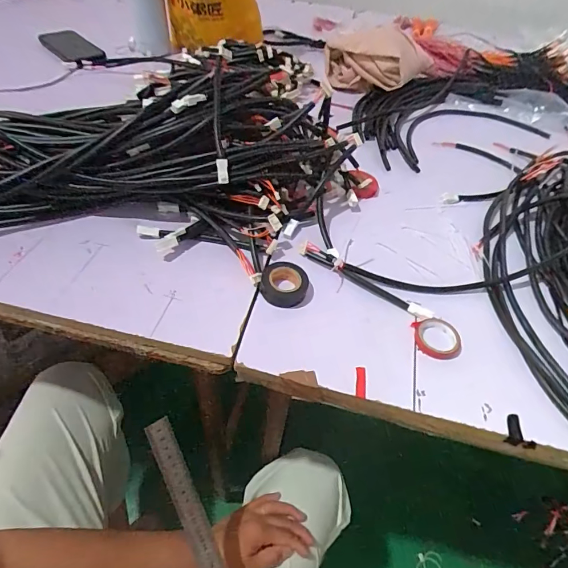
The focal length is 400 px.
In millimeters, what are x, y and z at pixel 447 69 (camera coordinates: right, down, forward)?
(343, -448, 840)

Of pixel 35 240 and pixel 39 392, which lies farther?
pixel 39 392

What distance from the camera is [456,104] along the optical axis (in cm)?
80.0

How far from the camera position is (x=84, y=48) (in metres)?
0.746

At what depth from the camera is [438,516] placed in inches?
38.15

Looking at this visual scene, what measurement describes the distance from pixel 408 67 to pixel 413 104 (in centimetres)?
6.6

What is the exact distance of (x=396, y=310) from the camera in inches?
18.19

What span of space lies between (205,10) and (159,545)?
0.819m

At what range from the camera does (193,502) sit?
41.4 cm

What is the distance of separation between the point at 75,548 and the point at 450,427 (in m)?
0.385

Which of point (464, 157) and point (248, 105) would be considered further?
point (464, 157)

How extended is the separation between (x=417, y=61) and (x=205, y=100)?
1.491 ft

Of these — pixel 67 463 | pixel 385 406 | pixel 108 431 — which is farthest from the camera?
pixel 108 431

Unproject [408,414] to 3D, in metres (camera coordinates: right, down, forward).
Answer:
(0.123, 0.129, 0.396)

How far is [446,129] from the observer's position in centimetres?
73.6

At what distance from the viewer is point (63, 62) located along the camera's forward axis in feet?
2.480

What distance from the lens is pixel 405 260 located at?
1.696ft

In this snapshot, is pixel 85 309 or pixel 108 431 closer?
pixel 85 309

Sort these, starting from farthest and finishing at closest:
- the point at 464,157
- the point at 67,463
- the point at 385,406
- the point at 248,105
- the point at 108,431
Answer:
the point at 464,157, the point at 108,431, the point at 67,463, the point at 248,105, the point at 385,406

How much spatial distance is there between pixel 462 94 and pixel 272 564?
0.879 m

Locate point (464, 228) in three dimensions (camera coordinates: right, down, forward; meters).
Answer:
(0.253, -0.078, 0.564)

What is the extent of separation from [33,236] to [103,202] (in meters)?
0.088

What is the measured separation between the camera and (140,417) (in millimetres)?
723
